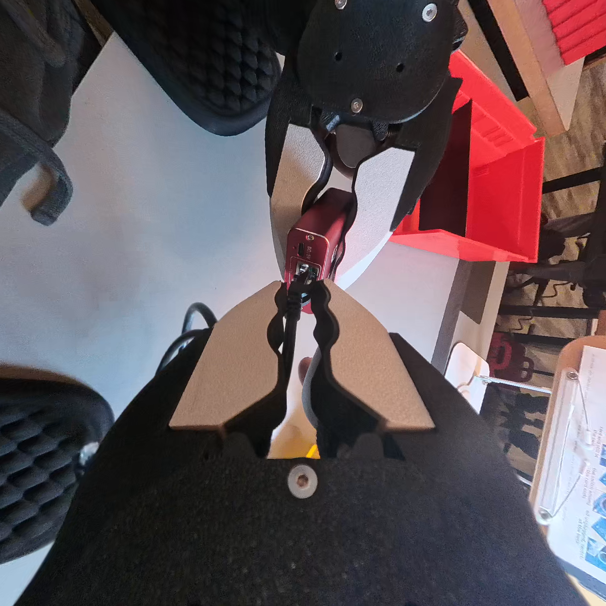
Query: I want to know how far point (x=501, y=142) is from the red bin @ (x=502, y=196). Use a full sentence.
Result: The estimated distance from the red bin @ (x=502, y=196) to point (x=501, y=142) is 3.6 inches.
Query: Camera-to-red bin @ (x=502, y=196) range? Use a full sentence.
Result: The camera's distance to the red bin @ (x=502, y=196) comes out to 18.5 inches.
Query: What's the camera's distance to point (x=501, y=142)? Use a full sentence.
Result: The camera is separated from point (x=501, y=142) by 17.0 inches.
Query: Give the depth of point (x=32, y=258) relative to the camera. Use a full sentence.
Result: Point (x=32, y=258) sits 7.6 inches from the camera.
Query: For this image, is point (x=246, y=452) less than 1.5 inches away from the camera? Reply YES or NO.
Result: NO
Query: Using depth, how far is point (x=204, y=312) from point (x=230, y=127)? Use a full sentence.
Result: Measured point to point, point (x=204, y=312) and point (x=230, y=127) are 7.3 inches apart.
